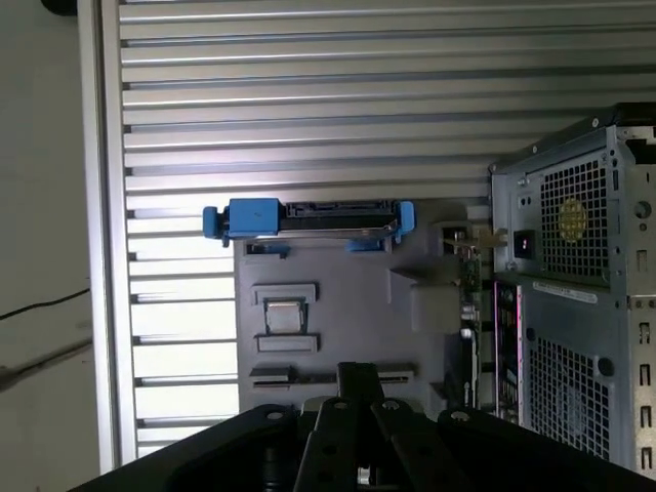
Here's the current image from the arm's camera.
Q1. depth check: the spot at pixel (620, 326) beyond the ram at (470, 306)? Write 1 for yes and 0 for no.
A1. 0

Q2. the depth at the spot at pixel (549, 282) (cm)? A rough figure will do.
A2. 29

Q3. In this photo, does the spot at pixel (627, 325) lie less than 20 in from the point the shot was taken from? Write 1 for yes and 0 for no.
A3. 1

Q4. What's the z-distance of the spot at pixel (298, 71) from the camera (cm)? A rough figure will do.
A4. 38

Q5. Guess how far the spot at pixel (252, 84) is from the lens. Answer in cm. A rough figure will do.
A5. 38

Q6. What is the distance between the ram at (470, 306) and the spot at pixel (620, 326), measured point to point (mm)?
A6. 102

